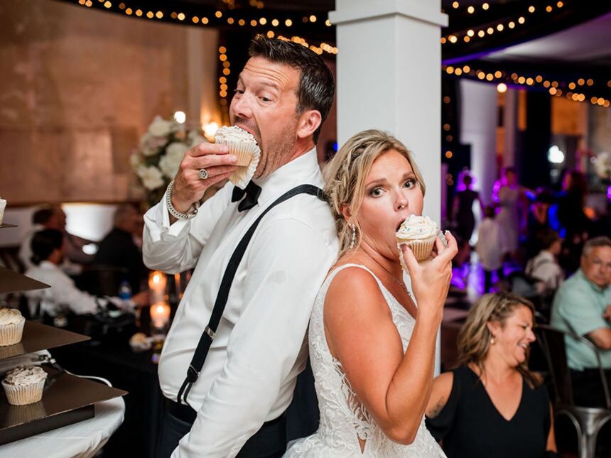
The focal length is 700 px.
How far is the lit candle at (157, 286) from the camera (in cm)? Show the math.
Edges: (155, 271), (159, 302)
True span ≈ 17.9 cm
Apparent span = √((159 − 155)² + (302 − 271)²) = 31 px
Depth = focal length × true span ÷ apparent span = 700 × 17.9 ÷ 31 = 404.2 cm
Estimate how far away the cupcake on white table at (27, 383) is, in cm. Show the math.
Edges: (1, 382), (45, 382)
True span ≈ 11.6 cm
Apparent span = 45 − 1 = 44 px
Depth = focal length × true span ÷ apparent span = 700 × 11.6 ÷ 44 = 184.5 cm
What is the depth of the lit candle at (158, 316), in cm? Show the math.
Edges: (160, 302), (160, 330)
True span ≈ 14.6 cm
Apparent span = 330 − 302 = 28 px
Depth = focal length × true span ÷ apparent span = 700 × 14.6 ÷ 28 = 365.0 cm
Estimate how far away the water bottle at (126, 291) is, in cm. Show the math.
Edges: (125, 280), (125, 300)
True span ≈ 12.2 cm
Apparent span = 300 − 280 = 20 px
Depth = focal length × true span ÷ apparent span = 700 × 12.2 ÷ 20 = 427.0 cm
